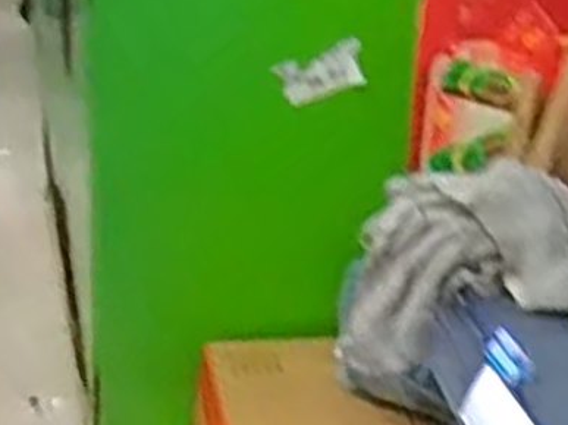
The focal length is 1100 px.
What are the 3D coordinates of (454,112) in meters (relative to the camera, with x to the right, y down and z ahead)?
(0.142, -0.084, 0.920)

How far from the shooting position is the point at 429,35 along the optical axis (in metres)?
0.882

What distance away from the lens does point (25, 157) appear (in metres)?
1.662

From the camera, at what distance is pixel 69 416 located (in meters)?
1.289

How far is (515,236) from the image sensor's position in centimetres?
64.2

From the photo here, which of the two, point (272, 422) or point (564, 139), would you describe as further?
point (272, 422)

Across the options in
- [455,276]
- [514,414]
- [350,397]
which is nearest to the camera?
[514,414]

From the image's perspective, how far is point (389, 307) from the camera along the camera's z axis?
26.76 inches

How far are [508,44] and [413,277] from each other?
31.2 cm

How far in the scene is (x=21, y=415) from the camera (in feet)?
4.279

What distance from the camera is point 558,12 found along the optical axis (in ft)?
2.927

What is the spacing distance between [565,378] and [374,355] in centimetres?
12.7

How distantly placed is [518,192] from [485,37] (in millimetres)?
283

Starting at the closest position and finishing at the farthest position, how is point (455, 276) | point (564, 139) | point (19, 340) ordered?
point (455, 276) < point (564, 139) < point (19, 340)

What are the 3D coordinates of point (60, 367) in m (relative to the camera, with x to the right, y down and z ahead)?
(-0.272, 0.189, 1.340)

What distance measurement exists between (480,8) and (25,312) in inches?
31.76

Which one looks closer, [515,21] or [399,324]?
[399,324]

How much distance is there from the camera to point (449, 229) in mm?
647

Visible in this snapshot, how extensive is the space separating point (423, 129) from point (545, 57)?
11.5 cm

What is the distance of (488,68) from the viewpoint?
0.903 m

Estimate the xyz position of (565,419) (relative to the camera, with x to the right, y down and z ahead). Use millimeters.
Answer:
(156, 115, 604)

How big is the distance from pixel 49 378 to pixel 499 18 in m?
0.736
